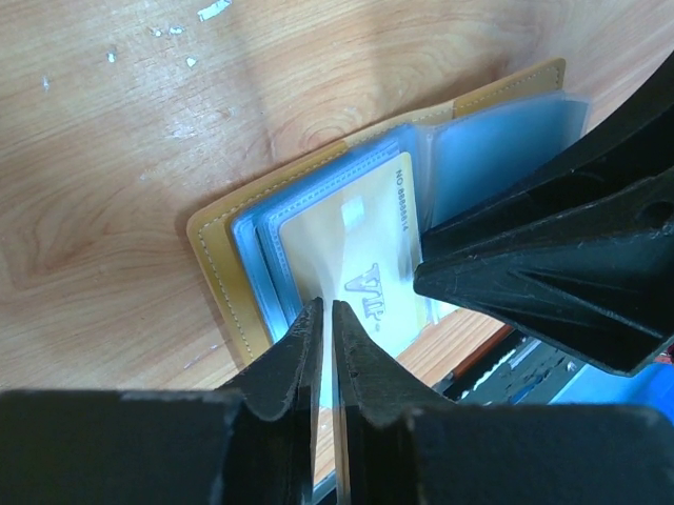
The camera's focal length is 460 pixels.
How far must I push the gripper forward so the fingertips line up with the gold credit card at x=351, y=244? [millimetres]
Roughly 19 mm.
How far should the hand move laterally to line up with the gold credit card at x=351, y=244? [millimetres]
Maybe 8 mm to the right.
